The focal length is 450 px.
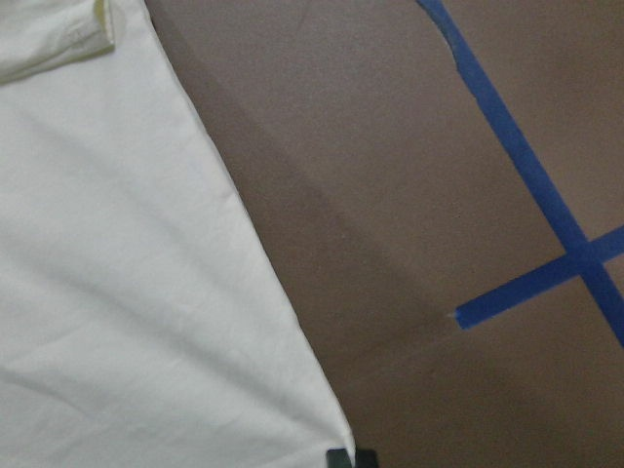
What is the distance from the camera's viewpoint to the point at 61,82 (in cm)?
24.2

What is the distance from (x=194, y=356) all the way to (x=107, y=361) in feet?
0.150

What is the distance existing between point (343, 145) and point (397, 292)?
0.239 feet

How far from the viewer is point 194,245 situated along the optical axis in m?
0.215

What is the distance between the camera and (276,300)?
202 millimetres

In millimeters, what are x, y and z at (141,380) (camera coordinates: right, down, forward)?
(-79, 69, 209)

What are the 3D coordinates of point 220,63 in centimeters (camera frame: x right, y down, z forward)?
(-4.7, -8.6, 23.1)

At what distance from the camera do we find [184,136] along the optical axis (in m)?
0.226

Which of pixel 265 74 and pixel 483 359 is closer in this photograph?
pixel 483 359

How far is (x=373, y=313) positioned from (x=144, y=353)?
10.8cm

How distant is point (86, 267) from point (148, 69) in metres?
0.106

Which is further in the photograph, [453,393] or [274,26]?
[274,26]

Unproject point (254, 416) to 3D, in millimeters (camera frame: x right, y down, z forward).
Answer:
(-25, 78, 190)

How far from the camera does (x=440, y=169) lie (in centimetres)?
20.5

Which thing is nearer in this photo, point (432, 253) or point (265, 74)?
point (432, 253)

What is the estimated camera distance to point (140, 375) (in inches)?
8.24

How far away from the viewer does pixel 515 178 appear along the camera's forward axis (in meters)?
0.199

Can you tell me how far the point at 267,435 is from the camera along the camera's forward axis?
0.188 meters

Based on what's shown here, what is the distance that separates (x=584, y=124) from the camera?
0.643ft

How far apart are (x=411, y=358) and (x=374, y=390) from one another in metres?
0.022

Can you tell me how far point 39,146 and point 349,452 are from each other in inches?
8.49
